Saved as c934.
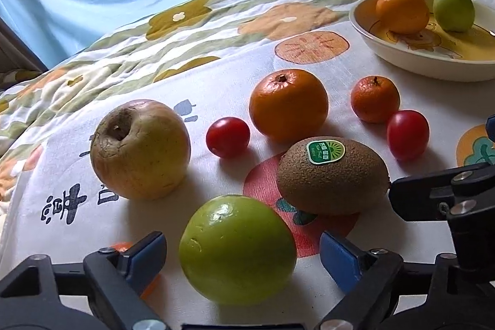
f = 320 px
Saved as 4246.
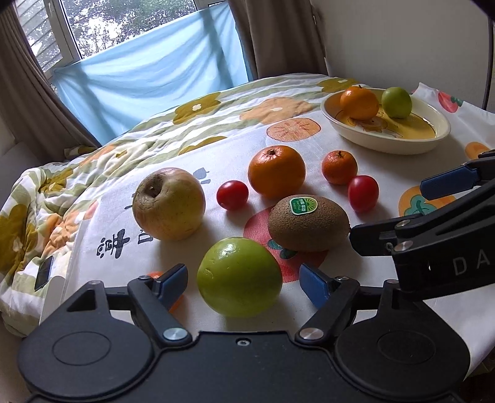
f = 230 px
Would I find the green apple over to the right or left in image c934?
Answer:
Right.
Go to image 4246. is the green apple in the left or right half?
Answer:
Right.
